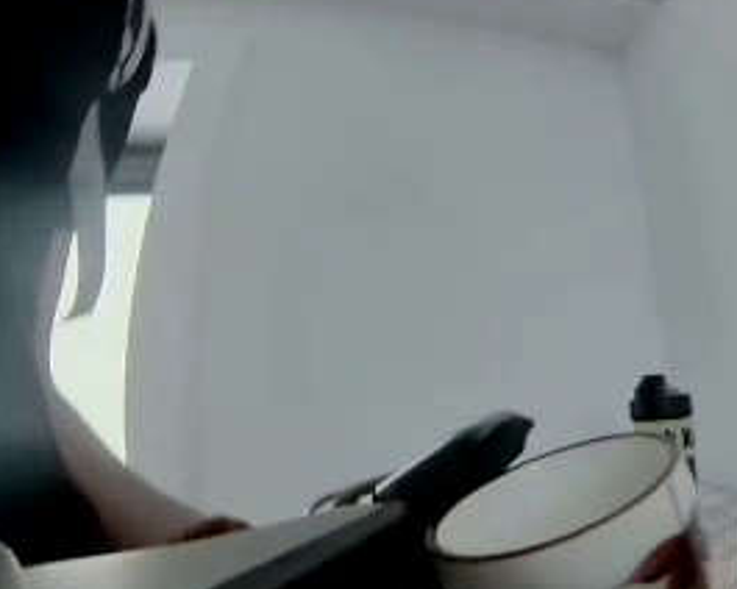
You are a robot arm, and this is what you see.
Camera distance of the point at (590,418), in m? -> approximately 0.711 meters
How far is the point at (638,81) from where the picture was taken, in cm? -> approximately 83.4 centimeters
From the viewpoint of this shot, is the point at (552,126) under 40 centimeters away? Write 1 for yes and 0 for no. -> 0
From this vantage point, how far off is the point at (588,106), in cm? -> approximately 89.8 centimeters
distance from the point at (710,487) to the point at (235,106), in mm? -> approximately 1213 millimeters
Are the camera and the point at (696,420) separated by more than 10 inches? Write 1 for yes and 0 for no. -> 1
